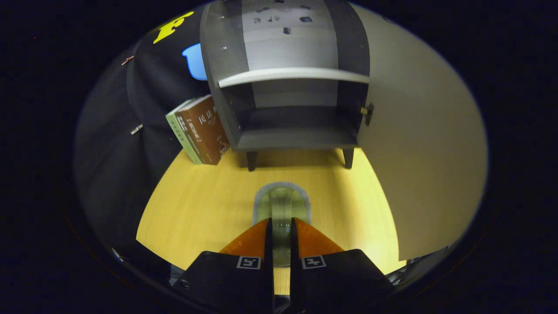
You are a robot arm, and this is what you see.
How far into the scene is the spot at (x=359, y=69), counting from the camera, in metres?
It's about 0.249 metres away.

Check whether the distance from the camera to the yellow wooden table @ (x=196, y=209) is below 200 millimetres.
no

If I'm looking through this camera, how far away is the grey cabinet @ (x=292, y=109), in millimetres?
Around 500 millimetres.

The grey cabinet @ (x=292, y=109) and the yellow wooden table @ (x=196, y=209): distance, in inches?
Somewhere around 20.2 inches.

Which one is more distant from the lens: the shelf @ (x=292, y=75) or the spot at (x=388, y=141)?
Farther: the shelf @ (x=292, y=75)

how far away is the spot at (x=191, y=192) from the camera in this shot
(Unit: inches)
It's about 16.0 inches away.

